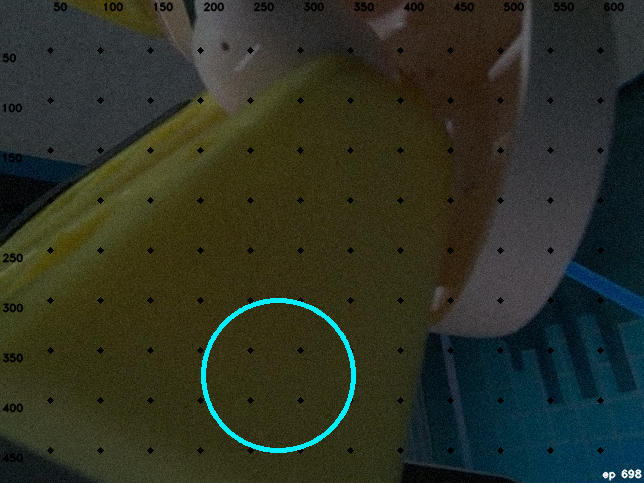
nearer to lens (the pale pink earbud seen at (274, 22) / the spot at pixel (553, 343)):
the pale pink earbud seen at (274, 22)
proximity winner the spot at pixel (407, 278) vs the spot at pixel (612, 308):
the spot at pixel (407, 278)
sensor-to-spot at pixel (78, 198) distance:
69 millimeters
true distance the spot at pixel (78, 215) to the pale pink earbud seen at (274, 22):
29 millimeters
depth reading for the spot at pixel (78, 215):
58 millimeters
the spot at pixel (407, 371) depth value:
44 millimeters
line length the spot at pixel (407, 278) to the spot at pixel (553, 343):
681 millimeters
